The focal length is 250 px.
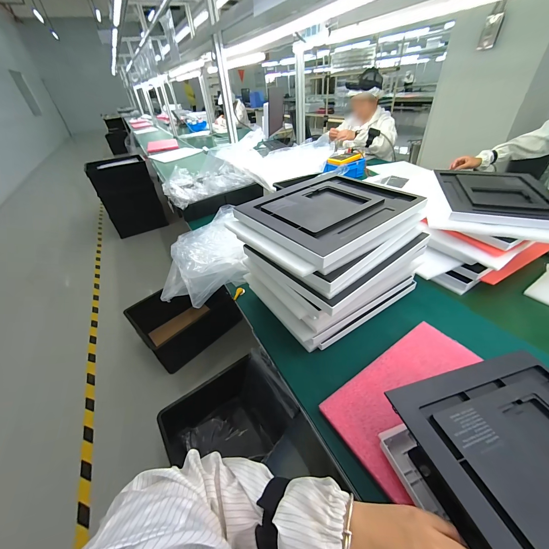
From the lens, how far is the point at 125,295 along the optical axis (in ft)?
6.20

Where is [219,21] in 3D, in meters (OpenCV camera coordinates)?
(-0.235, -1.079, 1.045)

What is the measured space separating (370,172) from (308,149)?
1.200 feet

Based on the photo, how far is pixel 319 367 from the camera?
48.7 centimetres

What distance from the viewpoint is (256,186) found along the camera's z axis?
1.14 metres

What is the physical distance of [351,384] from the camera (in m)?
0.43

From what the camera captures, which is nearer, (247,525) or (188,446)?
(247,525)

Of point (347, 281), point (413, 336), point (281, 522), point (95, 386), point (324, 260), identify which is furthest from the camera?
point (95, 386)

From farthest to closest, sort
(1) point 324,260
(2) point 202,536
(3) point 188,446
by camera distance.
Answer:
(3) point 188,446
(1) point 324,260
(2) point 202,536

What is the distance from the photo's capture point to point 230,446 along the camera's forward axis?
101.0cm

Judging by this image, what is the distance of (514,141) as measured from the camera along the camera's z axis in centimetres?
122.6

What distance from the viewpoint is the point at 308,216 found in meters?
0.44

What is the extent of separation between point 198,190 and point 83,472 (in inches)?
51.07

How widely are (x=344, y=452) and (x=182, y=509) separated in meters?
0.25

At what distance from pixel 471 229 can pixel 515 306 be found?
0.23 m

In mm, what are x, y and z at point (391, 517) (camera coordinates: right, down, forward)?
(112, 234, 236)

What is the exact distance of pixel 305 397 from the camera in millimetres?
435

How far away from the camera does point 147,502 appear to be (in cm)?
22.2

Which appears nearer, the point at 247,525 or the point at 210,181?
the point at 247,525

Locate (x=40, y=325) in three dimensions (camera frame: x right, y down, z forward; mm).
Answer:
(-1576, 342, 1649)

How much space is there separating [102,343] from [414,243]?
1.72 m

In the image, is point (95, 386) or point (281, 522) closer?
point (281, 522)

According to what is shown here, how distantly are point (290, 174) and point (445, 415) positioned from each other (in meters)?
1.06
